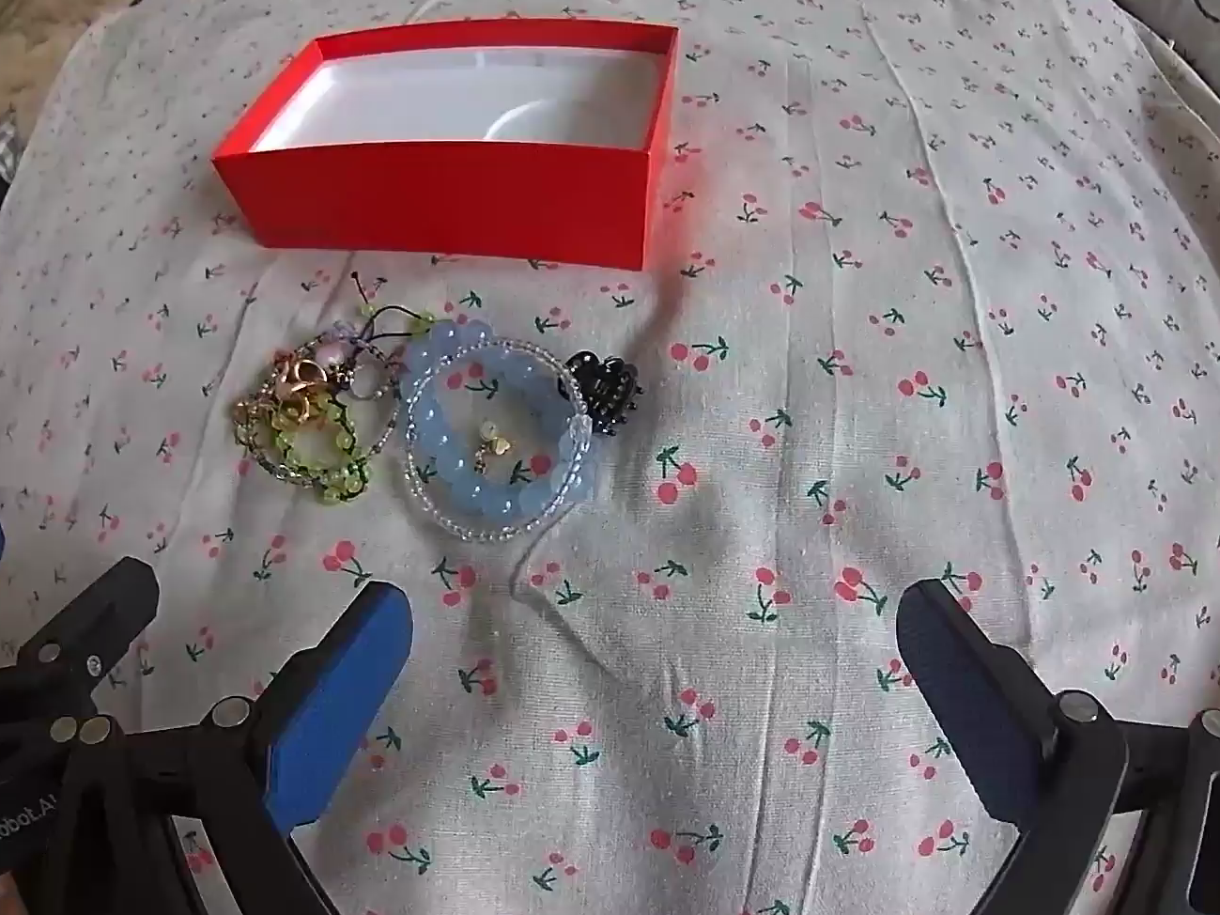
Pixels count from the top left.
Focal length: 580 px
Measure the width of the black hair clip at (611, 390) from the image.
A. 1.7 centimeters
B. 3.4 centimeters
A
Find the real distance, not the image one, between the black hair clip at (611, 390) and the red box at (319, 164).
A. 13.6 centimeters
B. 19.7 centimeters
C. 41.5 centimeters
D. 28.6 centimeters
A
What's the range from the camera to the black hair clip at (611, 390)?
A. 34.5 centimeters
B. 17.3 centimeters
B
